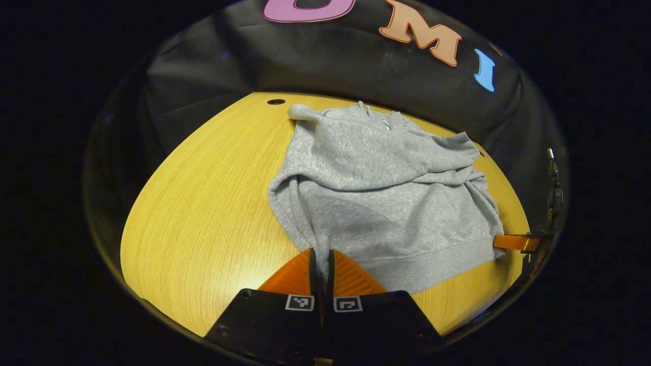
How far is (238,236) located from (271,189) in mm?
71

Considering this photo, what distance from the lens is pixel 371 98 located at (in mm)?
463

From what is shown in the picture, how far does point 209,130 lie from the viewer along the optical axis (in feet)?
0.900

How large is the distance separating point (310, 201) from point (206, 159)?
19.8cm

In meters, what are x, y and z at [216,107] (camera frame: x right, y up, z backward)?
(-0.388, 0.318, -0.422)

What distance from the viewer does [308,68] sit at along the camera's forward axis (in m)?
0.381

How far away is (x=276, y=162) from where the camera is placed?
0.755 feet

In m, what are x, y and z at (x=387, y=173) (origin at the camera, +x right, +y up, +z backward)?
(0.082, 0.017, -0.203)

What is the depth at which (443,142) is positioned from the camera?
0.290 metres

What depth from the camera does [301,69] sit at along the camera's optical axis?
0.383 metres

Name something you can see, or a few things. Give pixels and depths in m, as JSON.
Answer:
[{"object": "grey sweatshirt", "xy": [376, 203], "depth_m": 0.191}, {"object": "yellow wooden table", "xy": [203, 213], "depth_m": 0.156}]

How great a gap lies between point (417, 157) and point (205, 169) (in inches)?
12.91

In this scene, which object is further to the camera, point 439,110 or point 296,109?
point 439,110

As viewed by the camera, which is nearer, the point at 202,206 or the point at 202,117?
the point at 202,206

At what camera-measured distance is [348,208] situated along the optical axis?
17.0 cm

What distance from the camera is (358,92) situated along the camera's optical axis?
0.452 metres

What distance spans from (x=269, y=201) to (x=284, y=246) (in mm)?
59

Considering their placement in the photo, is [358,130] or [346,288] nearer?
[346,288]
